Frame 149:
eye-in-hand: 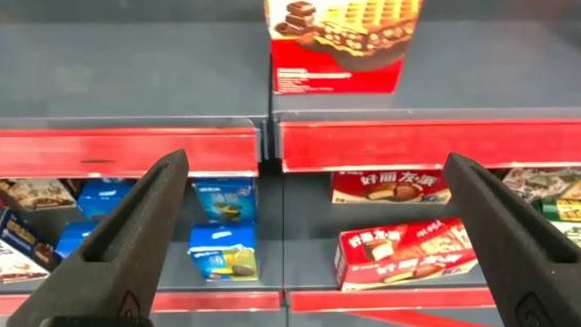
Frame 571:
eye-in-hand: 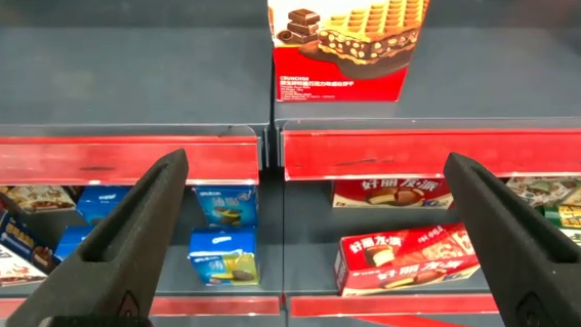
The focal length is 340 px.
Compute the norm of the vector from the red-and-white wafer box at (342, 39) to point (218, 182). 0.133 metres
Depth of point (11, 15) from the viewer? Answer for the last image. 0.343 metres
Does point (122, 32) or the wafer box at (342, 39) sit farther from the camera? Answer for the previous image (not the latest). Point (122, 32)
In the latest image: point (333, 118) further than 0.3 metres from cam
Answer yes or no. No
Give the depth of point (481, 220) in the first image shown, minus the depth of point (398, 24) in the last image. -0.102 metres
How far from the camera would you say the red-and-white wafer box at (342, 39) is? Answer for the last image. 0.210 metres
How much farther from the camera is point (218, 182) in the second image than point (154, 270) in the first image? 0.158 metres
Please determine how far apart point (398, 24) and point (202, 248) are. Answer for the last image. 0.368 metres
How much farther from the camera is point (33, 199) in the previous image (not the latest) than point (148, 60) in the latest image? 0.300 metres
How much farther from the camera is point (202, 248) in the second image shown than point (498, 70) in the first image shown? 0.184 metres
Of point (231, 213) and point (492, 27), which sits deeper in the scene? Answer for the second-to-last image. Point (231, 213)
